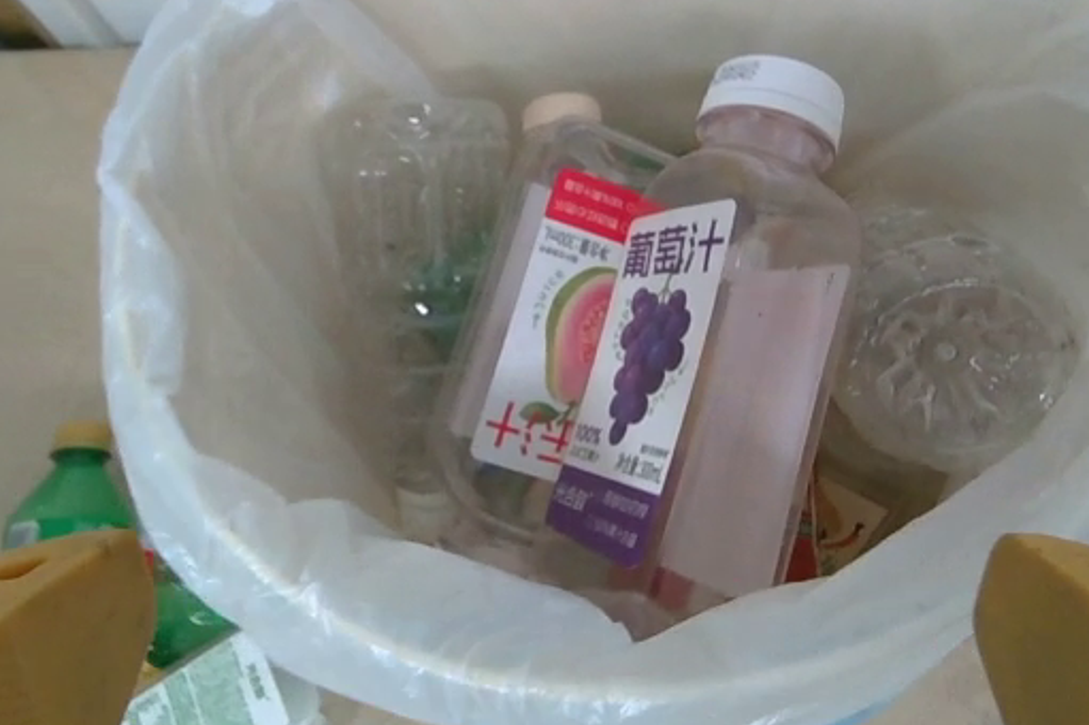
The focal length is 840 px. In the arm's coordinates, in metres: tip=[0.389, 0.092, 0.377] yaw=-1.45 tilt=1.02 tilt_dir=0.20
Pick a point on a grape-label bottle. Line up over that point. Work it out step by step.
Grape-label bottle: pixel (702, 382)
Spot straight below the gripper: (617, 649)
Gap right in the image ≈ 0.021 m
Gap up in the image ≈ 0.062 m
Image right, in the arm's axes = (cos(yaw), sin(yaw)) = (cos(-1.45), sin(-1.45)) = (0.121, -0.993)
Image up, in the arm's axes = (-sin(yaw), cos(yaw)) = (0.993, 0.121)
Move = gap right · image right + gap up · image up = 0.021 · (0.121, -0.993) + 0.062 · (0.993, 0.121) = (0.064, -0.013) m
New position = tip + move = (0.389, 0.092) + (0.064, -0.013) = (0.453, 0.079) m
Distance to move = √(0.064² + (-0.013)²) = 0.065 m
Lined up already (within 0.02 m)? 0.065 ≥ 0.02, so no
